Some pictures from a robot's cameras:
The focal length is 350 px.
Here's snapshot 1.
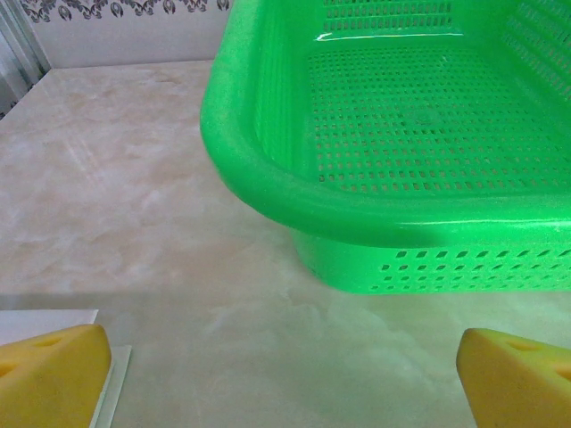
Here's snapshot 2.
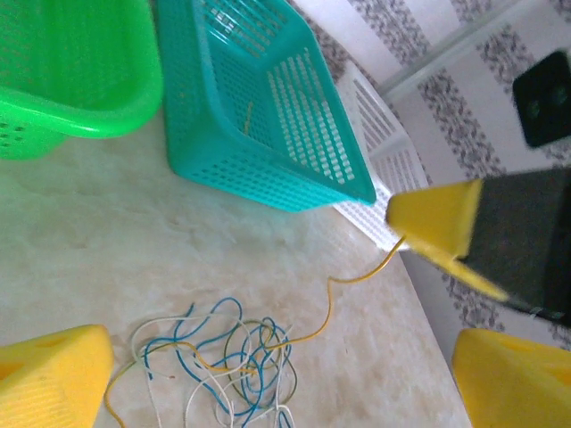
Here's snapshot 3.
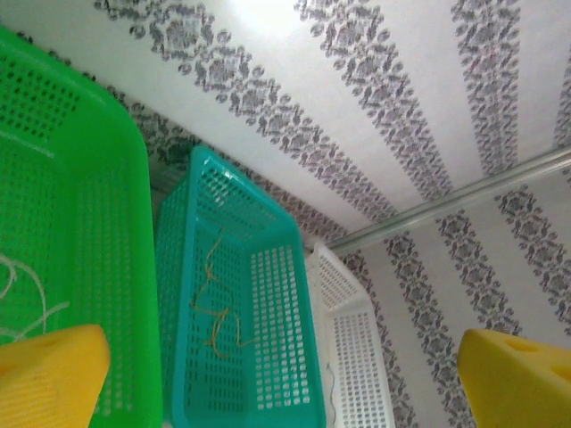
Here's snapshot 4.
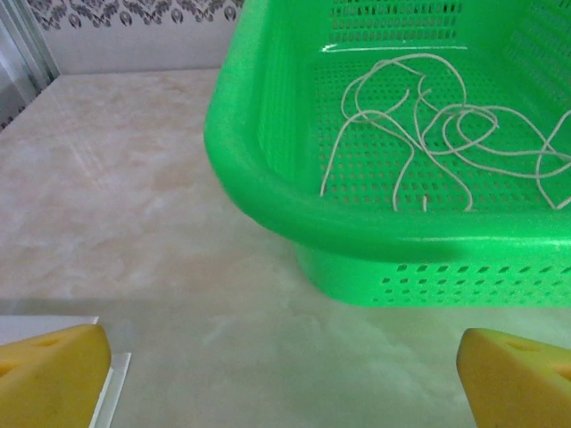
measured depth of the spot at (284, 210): 9.7 centimeters
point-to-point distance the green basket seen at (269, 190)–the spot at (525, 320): 15.3 centimeters
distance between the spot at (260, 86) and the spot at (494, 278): 12.8 centimeters
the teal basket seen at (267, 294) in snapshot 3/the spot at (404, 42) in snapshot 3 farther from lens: the teal basket seen at (267, 294) in snapshot 3
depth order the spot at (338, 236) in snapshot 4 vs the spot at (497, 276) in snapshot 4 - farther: the spot at (497, 276) in snapshot 4
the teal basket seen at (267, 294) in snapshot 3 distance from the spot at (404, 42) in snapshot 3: 41.0 centimeters
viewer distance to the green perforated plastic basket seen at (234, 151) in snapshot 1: 11.0 centimeters
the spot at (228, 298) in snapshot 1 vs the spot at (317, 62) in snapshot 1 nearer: the spot at (228, 298) in snapshot 1
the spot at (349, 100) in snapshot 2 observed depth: 58.4 centimeters
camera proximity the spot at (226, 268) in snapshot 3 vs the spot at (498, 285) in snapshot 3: the spot at (226, 268) in snapshot 3
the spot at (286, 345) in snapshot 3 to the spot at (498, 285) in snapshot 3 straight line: 51.3 centimeters
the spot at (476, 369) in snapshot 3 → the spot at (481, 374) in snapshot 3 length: 0.2 centimeters
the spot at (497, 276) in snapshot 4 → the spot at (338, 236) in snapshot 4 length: 8.1 centimeters
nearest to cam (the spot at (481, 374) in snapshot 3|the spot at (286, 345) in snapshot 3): the spot at (481, 374) in snapshot 3
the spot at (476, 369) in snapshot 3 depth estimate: 8.7 centimeters
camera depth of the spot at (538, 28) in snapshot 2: 67.2 centimeters
